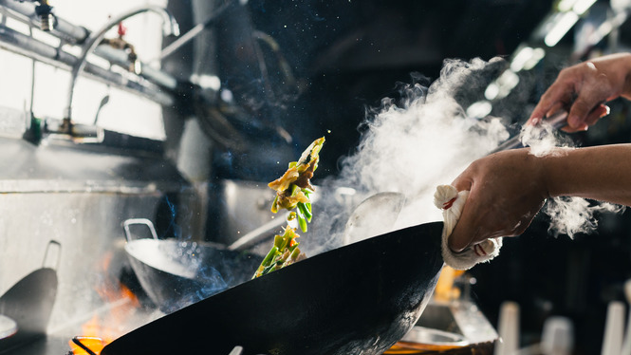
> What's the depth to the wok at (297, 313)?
about 95 centimetres
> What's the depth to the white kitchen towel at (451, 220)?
about 104 centimetres
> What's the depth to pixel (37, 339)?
about 144 centimetres
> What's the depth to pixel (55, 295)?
about 147 centimetres
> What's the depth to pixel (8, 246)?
about 134 centimetres
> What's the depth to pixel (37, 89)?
about 141 centimetres
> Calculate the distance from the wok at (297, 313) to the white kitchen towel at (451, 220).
about 22 centimetres
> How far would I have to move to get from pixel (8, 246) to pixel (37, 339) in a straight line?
about 19 centimetres
